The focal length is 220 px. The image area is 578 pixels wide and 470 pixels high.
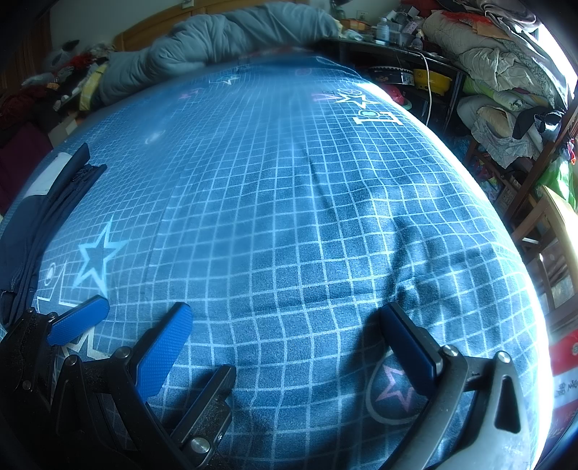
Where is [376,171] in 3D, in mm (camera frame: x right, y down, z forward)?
(74, -60, 163)

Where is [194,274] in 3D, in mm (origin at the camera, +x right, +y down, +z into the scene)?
(-56, 18, 130)

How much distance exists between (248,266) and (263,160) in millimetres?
111

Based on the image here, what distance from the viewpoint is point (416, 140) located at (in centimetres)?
18.8

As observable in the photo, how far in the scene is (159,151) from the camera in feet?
0.825

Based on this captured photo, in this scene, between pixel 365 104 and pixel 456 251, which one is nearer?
pixel 456 251

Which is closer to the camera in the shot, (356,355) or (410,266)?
(356,355)

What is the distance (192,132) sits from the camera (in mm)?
272

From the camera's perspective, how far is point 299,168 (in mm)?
178

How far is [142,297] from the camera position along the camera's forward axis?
0.401 feet

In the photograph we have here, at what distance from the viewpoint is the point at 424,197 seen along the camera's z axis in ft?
0.450

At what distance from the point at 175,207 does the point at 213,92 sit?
0.450 m

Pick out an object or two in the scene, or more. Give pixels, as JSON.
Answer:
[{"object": "rolled grey quilt", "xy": [224, 40]}, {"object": "cluttered shelf", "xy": [506, 54]}]

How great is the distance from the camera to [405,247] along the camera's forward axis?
4.68 inches

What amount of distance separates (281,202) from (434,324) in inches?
4.91

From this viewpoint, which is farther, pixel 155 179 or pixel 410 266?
pixel 155 179

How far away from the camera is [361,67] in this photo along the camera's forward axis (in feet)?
2.565

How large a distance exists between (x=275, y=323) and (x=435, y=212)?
0.128 metres
